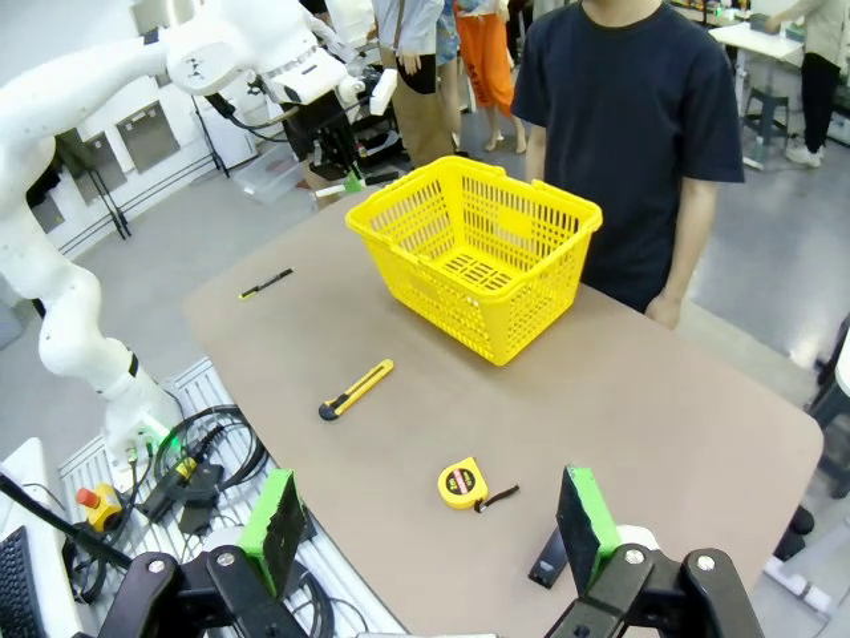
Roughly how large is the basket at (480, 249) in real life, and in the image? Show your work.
Real size ≈ 36.9 cm
Opposite edges: (394, 183), (572, 303)
Size in pixels = √((572 - 394)² + (303 - 183)²) = 215 px
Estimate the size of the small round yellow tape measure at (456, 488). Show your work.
Real size ≈ 5.8 cm
Opposite edges: (441, 496), (481, 476)
Size in pixels = √((481 - 441)² + (496 - 476)²) = 45 px
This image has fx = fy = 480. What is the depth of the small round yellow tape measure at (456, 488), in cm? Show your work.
Depth = focal length · real size / size in pixels = 480 · 5.8 / 45 = 61.9 cm
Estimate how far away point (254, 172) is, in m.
3.471
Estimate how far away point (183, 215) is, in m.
3.486
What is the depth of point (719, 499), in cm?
52.3
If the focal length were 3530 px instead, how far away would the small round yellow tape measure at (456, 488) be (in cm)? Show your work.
Depth = focal length · real size / size in pixels = 3530 · 5.8 / 45 = 455.0 cm
